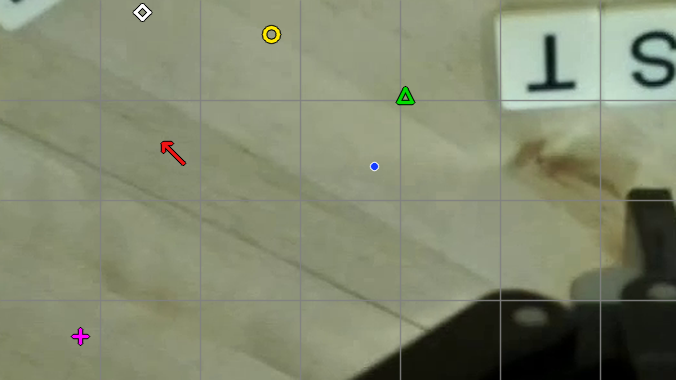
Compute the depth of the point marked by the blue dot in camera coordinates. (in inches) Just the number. 7.3
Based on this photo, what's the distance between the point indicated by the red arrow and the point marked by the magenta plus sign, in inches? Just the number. 2.1
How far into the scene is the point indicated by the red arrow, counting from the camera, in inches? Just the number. 7.4
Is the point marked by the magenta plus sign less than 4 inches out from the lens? Nope
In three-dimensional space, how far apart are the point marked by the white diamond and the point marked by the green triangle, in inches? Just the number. 1.9
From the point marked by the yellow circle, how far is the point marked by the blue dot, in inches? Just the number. 1.3
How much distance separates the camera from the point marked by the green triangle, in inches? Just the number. 7.0
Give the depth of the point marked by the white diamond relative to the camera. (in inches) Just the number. 6.8
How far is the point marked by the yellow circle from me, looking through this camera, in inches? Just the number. 6.8
